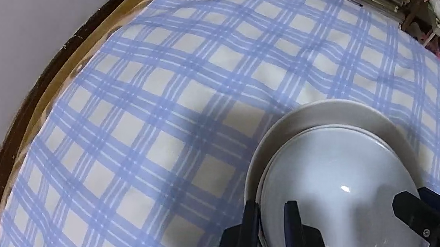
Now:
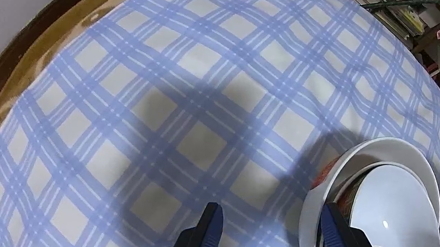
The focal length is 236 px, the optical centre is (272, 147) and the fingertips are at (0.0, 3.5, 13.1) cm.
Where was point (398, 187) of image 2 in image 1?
[349, 149]
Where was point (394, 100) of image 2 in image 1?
[363, 68]
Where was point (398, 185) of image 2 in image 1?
[349, 148]
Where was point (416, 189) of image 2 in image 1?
[374, 148]
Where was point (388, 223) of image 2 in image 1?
[349, 187]
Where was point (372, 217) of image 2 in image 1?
[326, 184]
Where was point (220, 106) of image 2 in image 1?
[176, 114]
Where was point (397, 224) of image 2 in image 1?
[360, 187]
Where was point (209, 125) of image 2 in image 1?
[169, 131]
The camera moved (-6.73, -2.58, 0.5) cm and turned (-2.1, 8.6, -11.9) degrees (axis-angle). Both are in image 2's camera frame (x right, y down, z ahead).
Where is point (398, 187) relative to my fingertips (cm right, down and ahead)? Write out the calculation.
Same point in image 1: (349, 149)
Lens distortion: too large to triangulate
Depth ≈ 16.0 cm
Right of the camera ≈ 9.6 cm
Down from the camera ≈ 3.0 cm
Offset = (right, down, depth) - fingertips = (9.6, 3.0, 16.0) - (0.0, 3.5, 13.1) = (9.6, -0.5, 2.9) cm
If I closed now, would that point be between the fingertips? no
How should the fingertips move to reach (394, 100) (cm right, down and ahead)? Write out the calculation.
Same point in image 1: (363, 68)
Lens distortion: too large to triangulate
Depth ≈ 26.9 cm
Right of the camera ≈ 15.7 cm
Down from the camera ≈ -6.1 cm
Offset = (right, down, depth) - fingertips = (15.7, -6.1, 26.9) - (0.0, 3.5, 13.1) = (15.7, -9.6, 13.8) cm
If I closed now, would that point be between the fingertips? no
